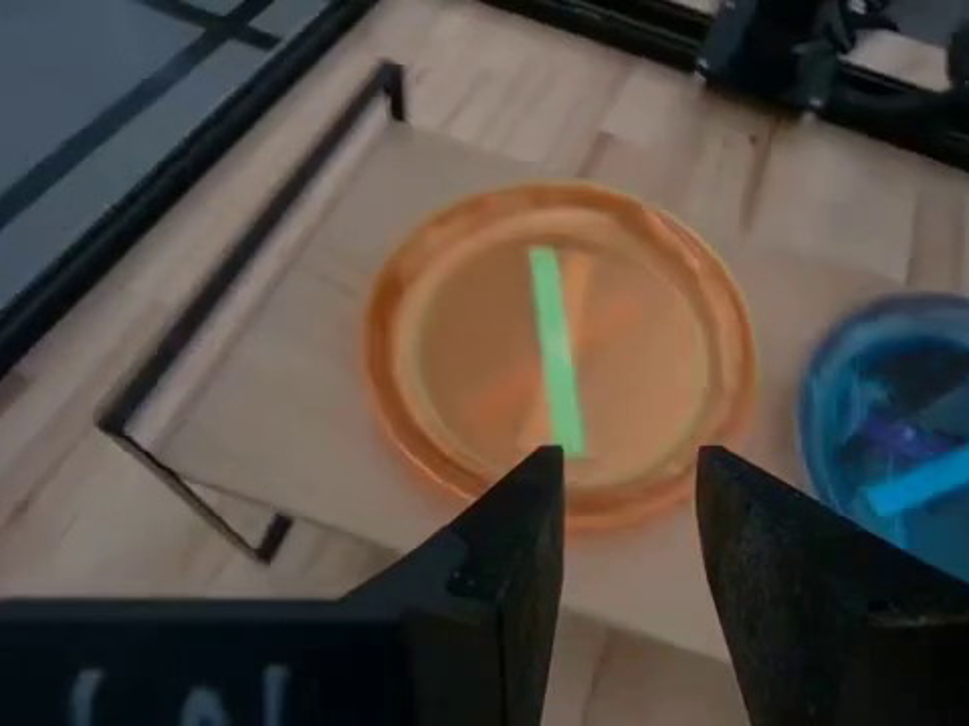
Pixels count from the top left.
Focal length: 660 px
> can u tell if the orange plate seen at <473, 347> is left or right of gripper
Left.
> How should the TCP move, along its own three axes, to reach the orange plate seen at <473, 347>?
Left: 55 mm, down: 26 mm, forward: 154 mm.
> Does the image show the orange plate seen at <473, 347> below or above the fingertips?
Above.
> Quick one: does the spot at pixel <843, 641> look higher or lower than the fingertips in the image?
Lower.
